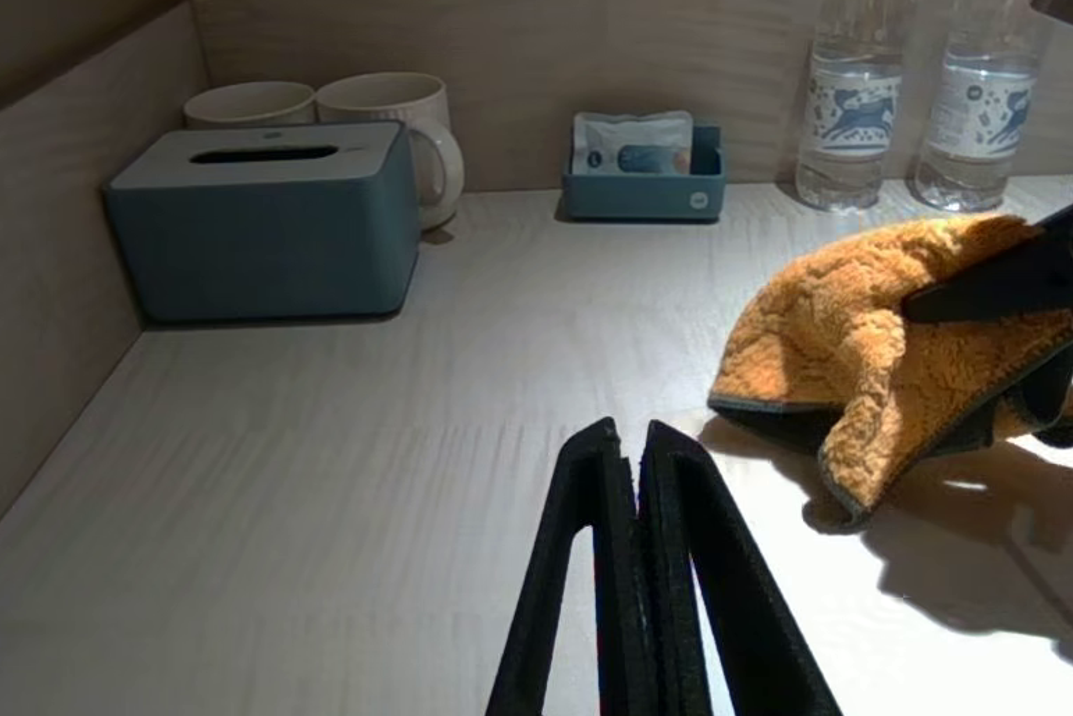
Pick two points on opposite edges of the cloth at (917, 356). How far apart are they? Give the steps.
True size: about 14.9 cm
Endpoints: (735, 420), (1044, 312)
Apparent size = sqrt((1044 - 735)^2 + (420 - 312)^2) = 327 px
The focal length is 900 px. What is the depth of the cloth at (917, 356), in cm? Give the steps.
Depth = focal length * true size / apparent size = 900 * 14.9 / 327 = 41.0 cm
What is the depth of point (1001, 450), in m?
0.434
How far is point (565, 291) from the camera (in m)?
0.583
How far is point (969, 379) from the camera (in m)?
0.362
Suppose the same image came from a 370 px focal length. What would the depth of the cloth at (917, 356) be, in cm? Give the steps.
Depth = focal length * true size / apparent size = 370 * 14.9 / 327 = 16.9 cm
